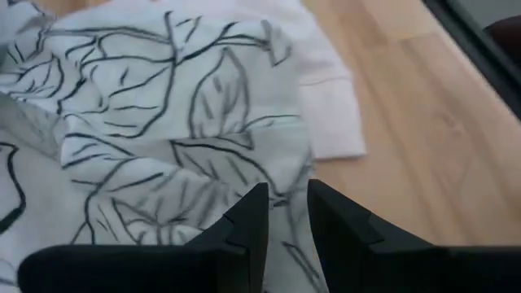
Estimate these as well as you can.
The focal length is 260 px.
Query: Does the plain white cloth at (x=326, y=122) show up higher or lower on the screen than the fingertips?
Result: Higher.
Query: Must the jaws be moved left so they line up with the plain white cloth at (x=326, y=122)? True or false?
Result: False.
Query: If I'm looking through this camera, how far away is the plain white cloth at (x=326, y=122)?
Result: 13.9 centimetres.
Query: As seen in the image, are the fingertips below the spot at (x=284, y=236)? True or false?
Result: False.
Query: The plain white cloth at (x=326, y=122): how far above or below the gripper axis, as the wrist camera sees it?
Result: 2.1 centimetres up.
